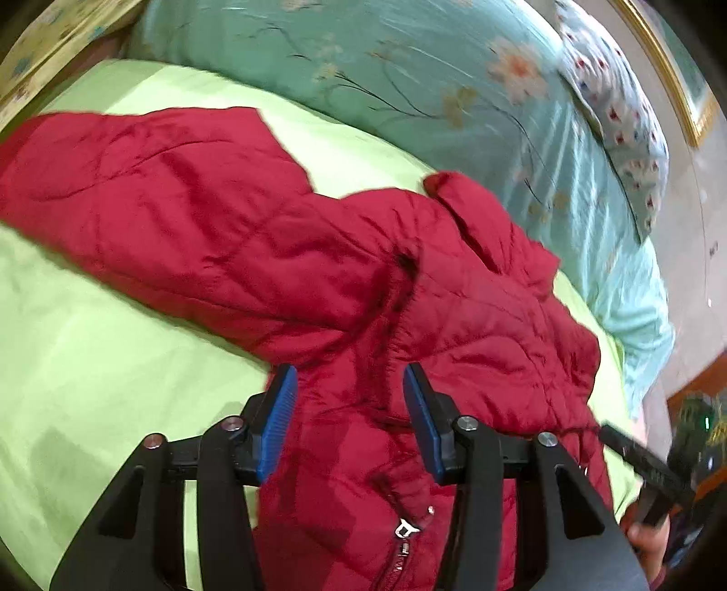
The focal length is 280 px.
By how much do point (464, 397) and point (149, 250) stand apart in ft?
0.689

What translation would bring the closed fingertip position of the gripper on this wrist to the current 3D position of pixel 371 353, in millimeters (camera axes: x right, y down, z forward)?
(13, -1, 37)

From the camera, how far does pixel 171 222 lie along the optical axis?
130 mm

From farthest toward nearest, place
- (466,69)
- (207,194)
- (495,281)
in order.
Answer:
1. (466,69)
2. (495,281)
3. (207,194)

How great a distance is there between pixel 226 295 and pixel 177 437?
0.270 feet

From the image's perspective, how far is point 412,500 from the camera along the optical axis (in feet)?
0.397

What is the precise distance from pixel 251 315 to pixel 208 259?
0.038 m

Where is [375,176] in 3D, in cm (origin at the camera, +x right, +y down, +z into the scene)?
(2.9, -14.2, 30.6)

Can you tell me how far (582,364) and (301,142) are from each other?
472 mm

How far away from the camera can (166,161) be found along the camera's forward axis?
0.135 meters

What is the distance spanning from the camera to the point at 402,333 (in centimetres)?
15.8

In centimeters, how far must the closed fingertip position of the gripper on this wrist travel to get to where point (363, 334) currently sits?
4.4

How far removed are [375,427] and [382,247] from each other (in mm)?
109

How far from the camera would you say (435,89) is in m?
0.284

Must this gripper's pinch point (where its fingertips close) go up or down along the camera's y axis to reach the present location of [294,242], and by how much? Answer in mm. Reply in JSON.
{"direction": "up", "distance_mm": 64}

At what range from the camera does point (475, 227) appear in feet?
0.980

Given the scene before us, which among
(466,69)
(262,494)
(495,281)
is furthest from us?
(466,69)

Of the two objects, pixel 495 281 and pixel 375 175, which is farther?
pixel 375 175

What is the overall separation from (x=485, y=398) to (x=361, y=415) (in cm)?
9.1

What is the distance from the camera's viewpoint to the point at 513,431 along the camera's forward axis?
0.184m

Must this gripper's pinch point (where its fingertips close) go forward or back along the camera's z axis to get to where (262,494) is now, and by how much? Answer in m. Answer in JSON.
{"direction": "back", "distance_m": 0.026}

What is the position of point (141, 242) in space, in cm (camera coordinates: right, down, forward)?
(-11.7, -3.0, 12.3)

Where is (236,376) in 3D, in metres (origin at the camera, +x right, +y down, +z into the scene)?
(-0.067, 0.046, 0.151)

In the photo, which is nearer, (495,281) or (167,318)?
(167,318)

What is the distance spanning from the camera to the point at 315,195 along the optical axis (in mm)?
159

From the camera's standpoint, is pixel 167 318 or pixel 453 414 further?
pixel 167 318

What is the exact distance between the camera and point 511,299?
22.3 centimetres
